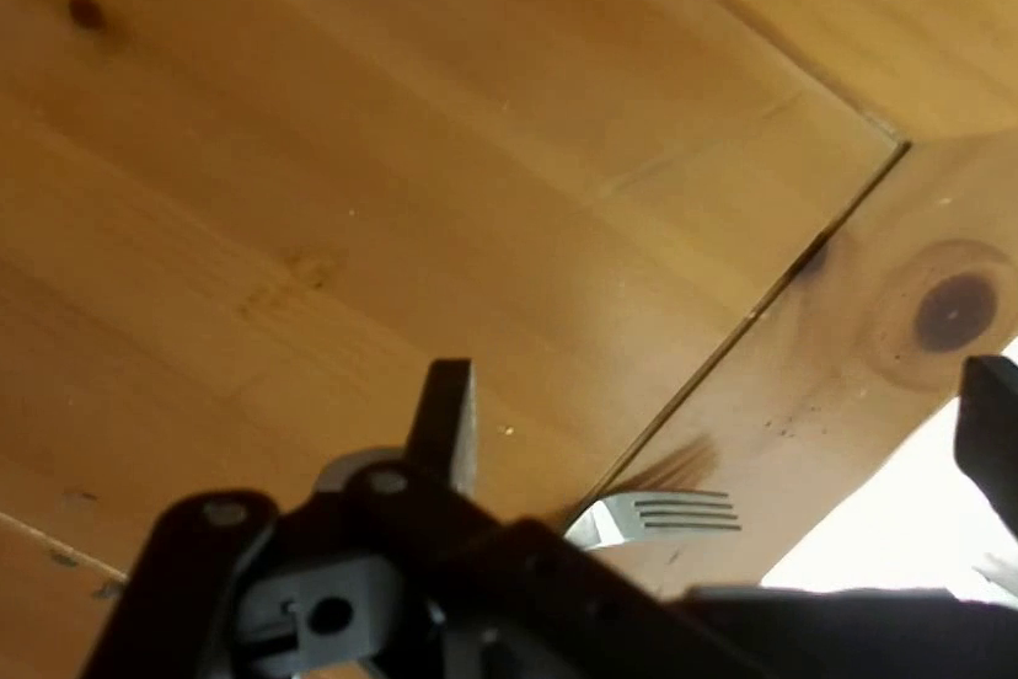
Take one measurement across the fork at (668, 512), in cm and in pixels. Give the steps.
True span ≈ 6.1 cm
Opposite edges: (571, 525), (733, 505)
Span in pixels = √((733 − 571)² + (525 − 505)²) = 163 px
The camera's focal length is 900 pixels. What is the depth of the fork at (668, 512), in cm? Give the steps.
Depth = focal length × true span ÷ span in pixels = 900 × 6.1 ÷ 163 = 33.7 cm
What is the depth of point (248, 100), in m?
0.28
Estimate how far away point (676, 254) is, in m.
0.30
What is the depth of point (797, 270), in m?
0.30
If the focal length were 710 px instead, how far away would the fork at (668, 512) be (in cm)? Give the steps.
Depth = focal length × true span ÷ span in pixels = 710 × 6.1 ÷ 163 = 26.6 cm
